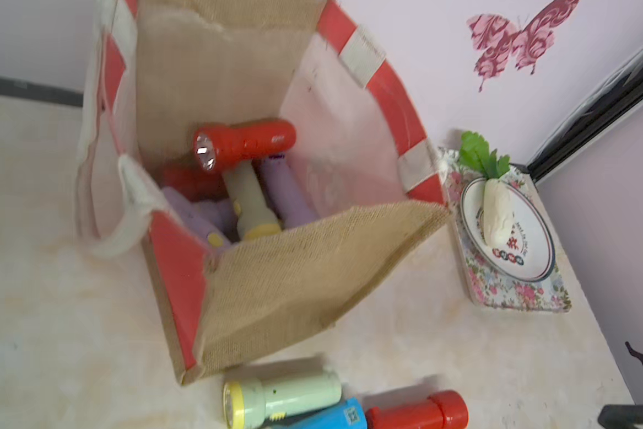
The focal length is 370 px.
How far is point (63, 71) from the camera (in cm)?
45.9
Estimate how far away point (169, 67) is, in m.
0.328
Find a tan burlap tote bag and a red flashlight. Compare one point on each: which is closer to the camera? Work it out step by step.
Tan burlap tote bag: at (309, 283), depth: about 28.3 cm
Red flashlight: at (246, 142), depth: about 39.6 cm
Depths: 28.3 < 39.6
Closer to the camera: tan burlap tote bag
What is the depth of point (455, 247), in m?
0.611
